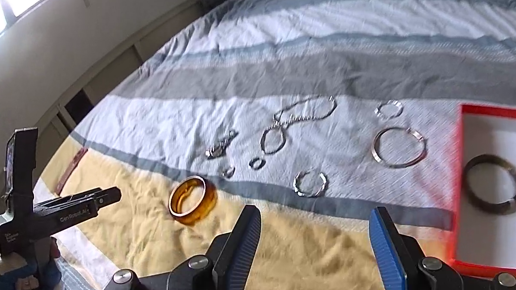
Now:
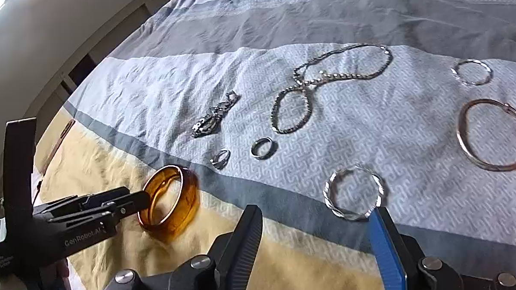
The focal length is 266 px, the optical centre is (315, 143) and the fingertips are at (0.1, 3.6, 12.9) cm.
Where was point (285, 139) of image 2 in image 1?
[269, 157]
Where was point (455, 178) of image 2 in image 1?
[368, 173]
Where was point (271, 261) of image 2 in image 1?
[265, 222]
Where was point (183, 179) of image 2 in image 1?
[205, 185]
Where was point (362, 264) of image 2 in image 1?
[315, 219]
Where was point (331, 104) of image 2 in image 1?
[297, 136]
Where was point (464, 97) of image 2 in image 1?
[380, 127]
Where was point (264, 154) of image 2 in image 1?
[257, 166]
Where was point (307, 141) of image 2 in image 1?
[283, 158]
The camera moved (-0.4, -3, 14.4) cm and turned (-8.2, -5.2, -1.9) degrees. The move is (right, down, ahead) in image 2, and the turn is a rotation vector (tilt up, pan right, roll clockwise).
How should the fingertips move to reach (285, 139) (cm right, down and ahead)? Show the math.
Same point in image 1: (269, 157)
Lens distortion: small
Corrected for the turn = (269, 157) rotated by (8.2, 5.2, 1.9) degrees = (294, 118)
Parallax in y = 118 - 139 = -21 px
Pixels from centre = 118 - 143 = -25 px
Depth = (focal length · move down - pixels from centre · move ahead) / parallax = (266 · (-3) - (-25) · 14.4) / (-21) = (-798 - (-360)) / (-21) = -438 / (-21) = 20.9 cm
Right of the camera = (x - centre x) · depth / focal length = (285 - 315) · 20.9 / 266 = -2.4 cm
Down from the camera = (y - centre y) · depth / focal length = (139 - 143) · 20.9 / 266 = -0.3 cm
Offset = (right, down, depth) - fingertips = (-2.4, -0.3, 20.9) - (0.1, 3.6, 12.9) = (-2.5, -3.9, 8.0) cm
Between the fingers? no
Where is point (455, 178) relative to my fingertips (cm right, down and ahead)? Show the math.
Same point in image 1: (368, 173)
Lens distortion: too large to triangulate
Depth ≈ 16.0 cm
Right of the camera ≈ 9.4 cm
Down from the camera ≈ 2.3 cm
Offset = (right, down, depth) - fingertips = (9.4, 2.3, 16.0) - (0.1, 3.6, 12.9) = (9.3, -1.3, 3.1) cm
Between the fingers? no
